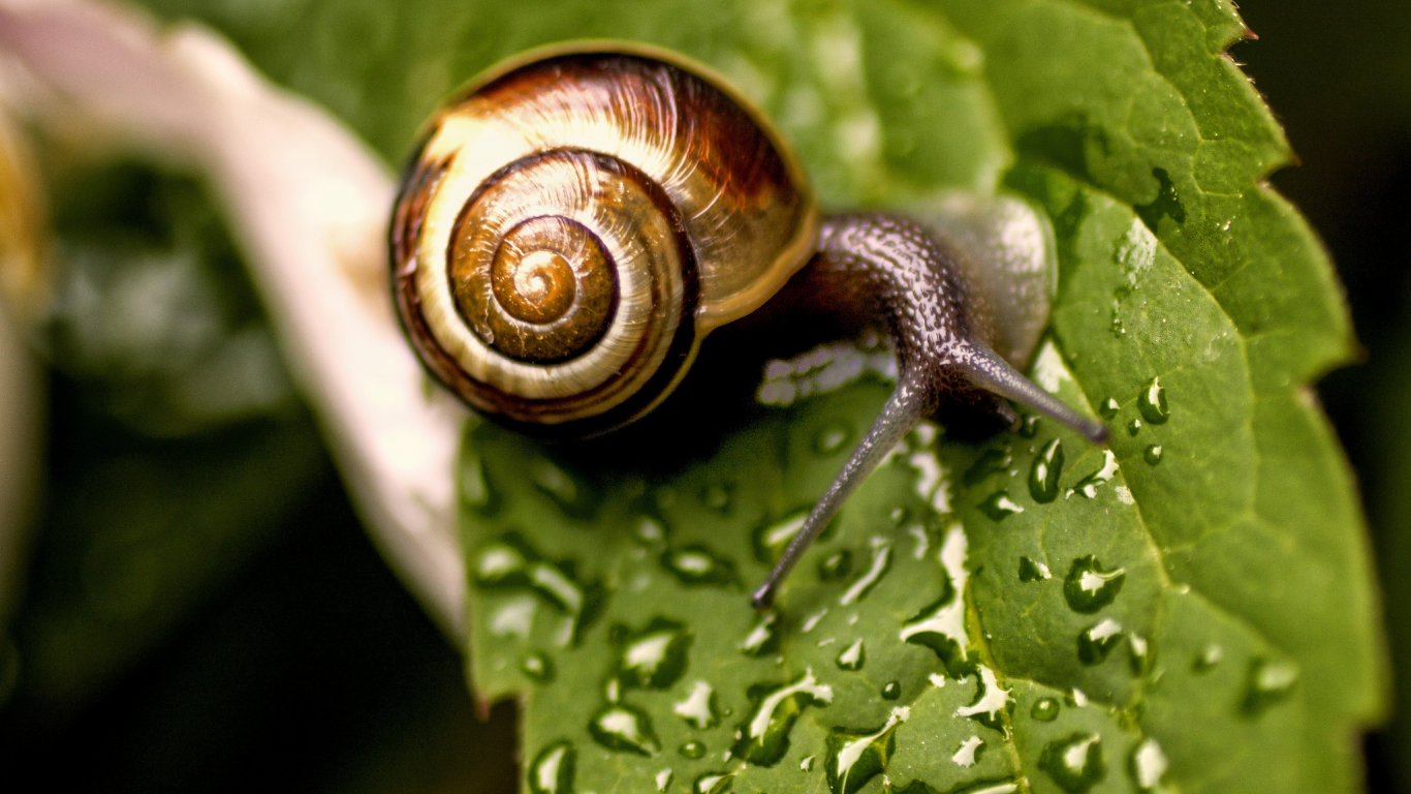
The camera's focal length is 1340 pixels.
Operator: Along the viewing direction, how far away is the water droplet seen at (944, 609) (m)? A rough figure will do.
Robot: The depth is 0.06 m.
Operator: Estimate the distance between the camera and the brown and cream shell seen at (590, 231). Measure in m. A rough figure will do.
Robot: Roughly 0.06 m from the viewpoint.
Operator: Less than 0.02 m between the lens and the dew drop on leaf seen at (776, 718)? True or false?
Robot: false
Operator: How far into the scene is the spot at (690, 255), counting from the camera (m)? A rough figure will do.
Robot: Close to 0.06 m.
